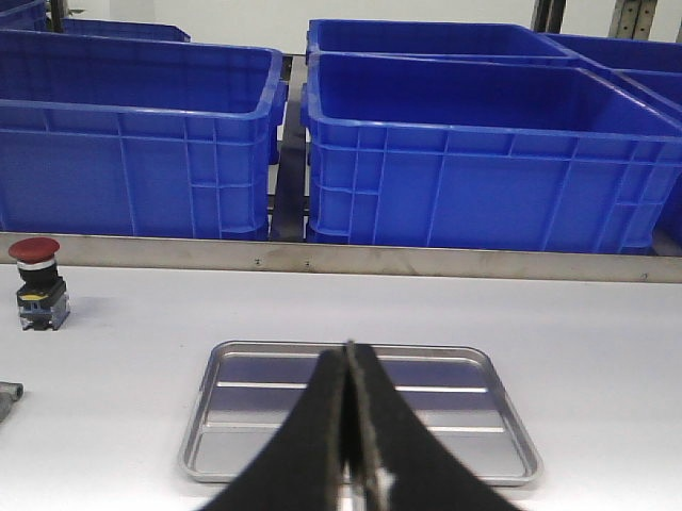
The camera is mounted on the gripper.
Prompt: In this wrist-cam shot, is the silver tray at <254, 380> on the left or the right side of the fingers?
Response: left

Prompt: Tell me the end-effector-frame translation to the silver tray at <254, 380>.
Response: left 72 mm / down 179 mm / forward 256 mm

